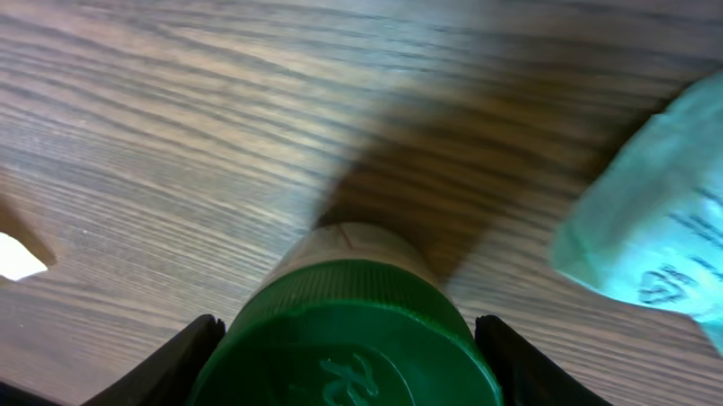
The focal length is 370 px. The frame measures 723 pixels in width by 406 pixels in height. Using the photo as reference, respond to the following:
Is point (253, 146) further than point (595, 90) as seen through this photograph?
Yes

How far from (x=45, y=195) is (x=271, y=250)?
13.2 centimetres

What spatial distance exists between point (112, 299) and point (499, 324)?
23.9 cm

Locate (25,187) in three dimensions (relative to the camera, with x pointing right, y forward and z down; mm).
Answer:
(-180, 196, -7)

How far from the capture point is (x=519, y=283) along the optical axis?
0.143 meters

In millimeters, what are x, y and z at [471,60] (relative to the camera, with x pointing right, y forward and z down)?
(34, 109, -42)

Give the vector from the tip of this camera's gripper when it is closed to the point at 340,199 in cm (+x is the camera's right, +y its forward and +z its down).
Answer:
(-0.7, 5.1, -3.6)

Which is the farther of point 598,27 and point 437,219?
point 437,219

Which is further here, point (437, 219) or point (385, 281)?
point (437, 219)

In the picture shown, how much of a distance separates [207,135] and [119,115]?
0.140ft

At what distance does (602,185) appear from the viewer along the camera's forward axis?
10.7 cm

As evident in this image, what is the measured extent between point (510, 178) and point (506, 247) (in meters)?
0.029

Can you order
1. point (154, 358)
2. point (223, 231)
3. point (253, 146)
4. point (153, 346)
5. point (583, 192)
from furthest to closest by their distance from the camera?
point (153, 346) > point (223, 231) > point (253, 146) > point (583, 192) > point (154, 358)

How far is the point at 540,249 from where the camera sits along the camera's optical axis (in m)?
0.133

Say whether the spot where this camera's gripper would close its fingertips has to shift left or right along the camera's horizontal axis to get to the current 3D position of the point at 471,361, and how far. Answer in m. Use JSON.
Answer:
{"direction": "right", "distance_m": 0.022}

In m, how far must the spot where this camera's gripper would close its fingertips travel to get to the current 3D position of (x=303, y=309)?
0.032

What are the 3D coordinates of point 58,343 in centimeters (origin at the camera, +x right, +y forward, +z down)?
(-23.4, 28.2, 11.1)

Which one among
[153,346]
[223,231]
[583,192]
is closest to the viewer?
[583,192]

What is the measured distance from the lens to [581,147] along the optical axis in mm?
113

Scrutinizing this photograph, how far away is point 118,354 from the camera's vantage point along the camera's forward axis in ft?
0.868

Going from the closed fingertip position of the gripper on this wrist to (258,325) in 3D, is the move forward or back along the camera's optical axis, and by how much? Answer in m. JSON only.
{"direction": "back", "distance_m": 0.026}

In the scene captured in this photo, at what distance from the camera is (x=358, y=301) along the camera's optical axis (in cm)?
6.9

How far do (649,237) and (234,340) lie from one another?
101 millimetres

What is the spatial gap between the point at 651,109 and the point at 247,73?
127 mm

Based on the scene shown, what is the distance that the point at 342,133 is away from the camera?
0.432ft

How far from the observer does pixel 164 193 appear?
0.171m

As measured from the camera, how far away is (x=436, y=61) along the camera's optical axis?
11.2 cm
